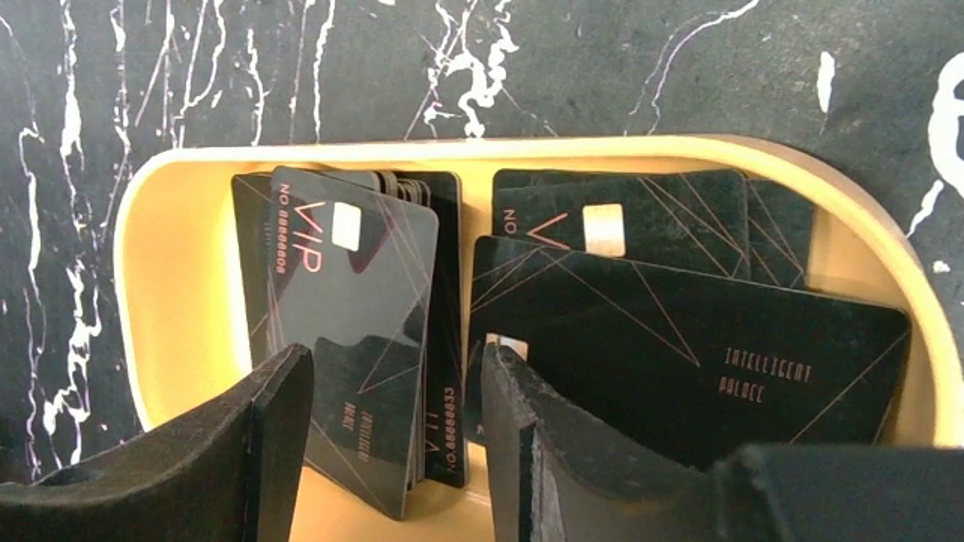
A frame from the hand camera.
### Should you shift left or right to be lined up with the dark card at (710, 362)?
Right, no doubt.

